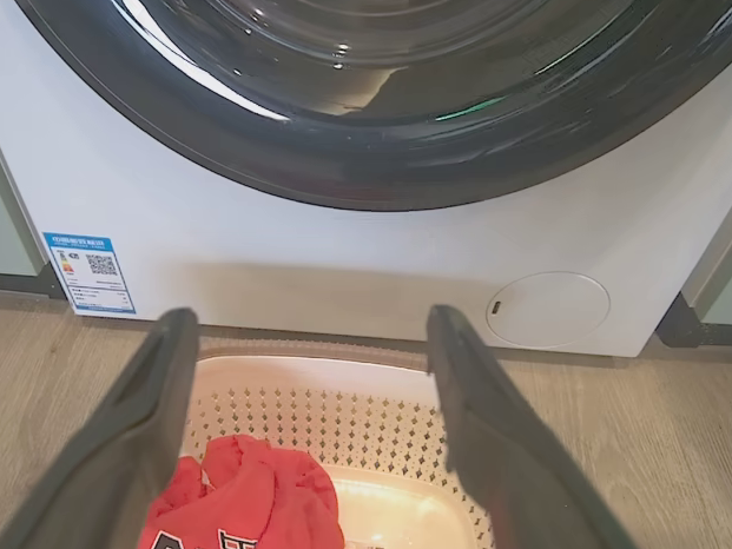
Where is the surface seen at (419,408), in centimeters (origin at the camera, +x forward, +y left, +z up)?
(46.8, -4.1, -10.6)

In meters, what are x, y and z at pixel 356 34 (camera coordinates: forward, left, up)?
(0.394, 0.007, 0.165)

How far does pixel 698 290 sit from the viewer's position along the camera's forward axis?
566 millimetres

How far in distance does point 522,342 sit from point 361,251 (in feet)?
0.67

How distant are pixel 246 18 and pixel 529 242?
0.29 meters

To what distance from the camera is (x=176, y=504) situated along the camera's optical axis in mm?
351

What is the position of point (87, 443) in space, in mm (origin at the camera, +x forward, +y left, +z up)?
(74, 36, -22)

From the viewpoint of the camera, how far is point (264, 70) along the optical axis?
15.30 inches

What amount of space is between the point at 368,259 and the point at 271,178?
14.6cm

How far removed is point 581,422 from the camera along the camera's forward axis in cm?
59.1

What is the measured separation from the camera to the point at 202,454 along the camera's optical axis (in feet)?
1.53

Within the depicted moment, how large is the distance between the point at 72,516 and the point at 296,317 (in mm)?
536

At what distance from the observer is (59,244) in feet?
1.79

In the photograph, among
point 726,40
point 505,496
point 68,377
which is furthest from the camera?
point 68,377

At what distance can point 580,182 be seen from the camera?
458mm

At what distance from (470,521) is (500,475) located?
1.491 feet

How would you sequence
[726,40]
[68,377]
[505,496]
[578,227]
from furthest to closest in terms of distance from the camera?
[68,377] → [578,227] → [726,40] → [505,496]

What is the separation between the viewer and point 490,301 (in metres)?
0.56

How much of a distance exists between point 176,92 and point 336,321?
294 mm

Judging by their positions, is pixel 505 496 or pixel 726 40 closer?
pixel 505 496

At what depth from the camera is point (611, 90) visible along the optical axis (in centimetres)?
35.6

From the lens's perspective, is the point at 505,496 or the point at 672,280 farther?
the point at 672,280

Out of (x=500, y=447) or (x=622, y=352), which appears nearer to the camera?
(x=500, y=447)
